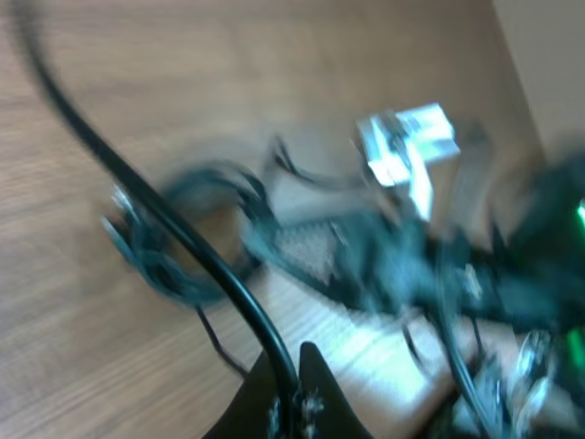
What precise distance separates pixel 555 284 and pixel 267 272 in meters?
0.207

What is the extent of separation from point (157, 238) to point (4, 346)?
0.104 metres

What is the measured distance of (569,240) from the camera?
0.187 meters

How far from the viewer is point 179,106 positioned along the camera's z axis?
31.2cm

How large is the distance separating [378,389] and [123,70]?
0.362 m

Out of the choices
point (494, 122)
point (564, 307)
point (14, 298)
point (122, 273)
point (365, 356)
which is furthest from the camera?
point (494, 122)

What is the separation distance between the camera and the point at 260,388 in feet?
0.223

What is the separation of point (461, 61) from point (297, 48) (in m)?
0.320

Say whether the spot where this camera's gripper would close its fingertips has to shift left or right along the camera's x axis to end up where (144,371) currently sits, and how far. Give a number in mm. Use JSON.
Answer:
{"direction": "left", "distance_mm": 100}

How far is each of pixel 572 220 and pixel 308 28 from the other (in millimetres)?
322

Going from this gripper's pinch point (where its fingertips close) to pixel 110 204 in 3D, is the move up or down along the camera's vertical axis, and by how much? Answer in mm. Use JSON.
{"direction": "up", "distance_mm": 44}

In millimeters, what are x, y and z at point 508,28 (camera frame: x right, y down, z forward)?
(386, -340, 696)

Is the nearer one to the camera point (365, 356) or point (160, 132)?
point (160, 132)

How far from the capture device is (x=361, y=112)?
43.8 cm

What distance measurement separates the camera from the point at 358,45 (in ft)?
1.484

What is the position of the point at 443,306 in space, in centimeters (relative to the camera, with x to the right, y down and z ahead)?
(8.2, 4.7, 21.3)

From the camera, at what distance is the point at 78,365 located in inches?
9.68

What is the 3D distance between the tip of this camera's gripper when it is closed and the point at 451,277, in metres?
0.149

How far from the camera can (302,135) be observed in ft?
1.253

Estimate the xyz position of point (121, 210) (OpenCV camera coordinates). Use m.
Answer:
(-0.119, -0.006, 0.275)

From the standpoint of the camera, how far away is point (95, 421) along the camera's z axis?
246 millimetres

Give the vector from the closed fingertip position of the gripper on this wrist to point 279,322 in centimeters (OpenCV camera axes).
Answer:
(-1.1, 5.3, 24.0)

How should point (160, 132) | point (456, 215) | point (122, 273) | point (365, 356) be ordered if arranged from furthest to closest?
1. point (456, 215)
2. point (365, 356)
3. point (160, 132)
4. point (122, 273)

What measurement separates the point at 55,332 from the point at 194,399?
0.105m

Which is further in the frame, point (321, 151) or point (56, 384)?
point (321, 151)

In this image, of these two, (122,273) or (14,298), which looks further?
(122,273)

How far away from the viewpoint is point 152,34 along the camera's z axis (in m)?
0.309
